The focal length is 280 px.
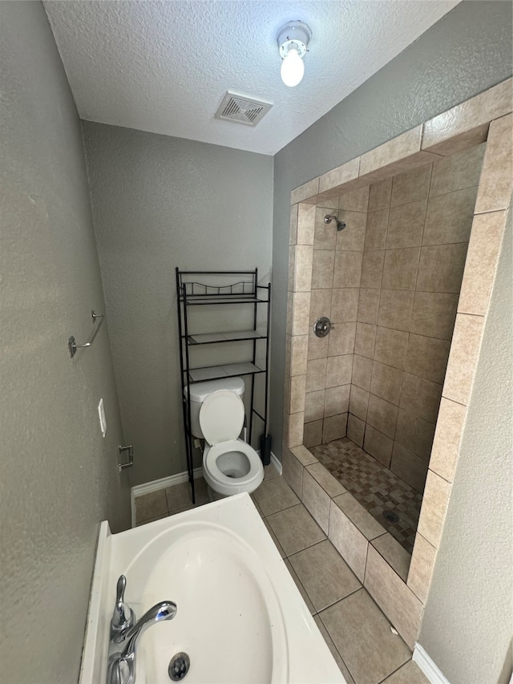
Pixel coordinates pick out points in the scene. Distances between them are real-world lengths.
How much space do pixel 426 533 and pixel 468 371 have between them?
2.26 ft

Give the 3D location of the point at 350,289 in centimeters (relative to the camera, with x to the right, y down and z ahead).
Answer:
(79, -44, 233)

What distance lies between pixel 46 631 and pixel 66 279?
84 centimetres

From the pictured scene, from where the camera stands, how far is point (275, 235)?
2.04 meters

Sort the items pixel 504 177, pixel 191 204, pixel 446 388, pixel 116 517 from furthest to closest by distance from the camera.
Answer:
pixel 191 204 > pixel 116 517 > pixel 446 388 > pixel 504 177

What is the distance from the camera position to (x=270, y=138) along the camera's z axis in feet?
5.61

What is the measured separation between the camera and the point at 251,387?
7.42 ft

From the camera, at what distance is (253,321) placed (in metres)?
2.16

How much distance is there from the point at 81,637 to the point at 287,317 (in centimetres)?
172

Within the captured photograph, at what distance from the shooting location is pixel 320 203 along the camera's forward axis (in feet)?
6.20

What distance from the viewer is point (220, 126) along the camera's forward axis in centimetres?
157

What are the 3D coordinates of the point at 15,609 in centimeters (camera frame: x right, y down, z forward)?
(-35, 39, 40)

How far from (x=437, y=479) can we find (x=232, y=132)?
2037 millimetres

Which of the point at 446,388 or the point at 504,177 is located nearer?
the point at 504,177

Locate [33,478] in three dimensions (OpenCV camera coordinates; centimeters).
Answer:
(-41, 25, 51)

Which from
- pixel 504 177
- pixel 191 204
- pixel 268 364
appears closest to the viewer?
pixel 504 177

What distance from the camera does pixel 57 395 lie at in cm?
68

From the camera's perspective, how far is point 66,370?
78cm

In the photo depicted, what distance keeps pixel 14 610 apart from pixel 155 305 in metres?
1.61

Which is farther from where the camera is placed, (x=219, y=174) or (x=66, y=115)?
(x=219, y=174)

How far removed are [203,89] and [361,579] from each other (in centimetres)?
259

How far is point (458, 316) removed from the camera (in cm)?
95

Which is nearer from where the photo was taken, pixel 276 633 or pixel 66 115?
pixel 276 633
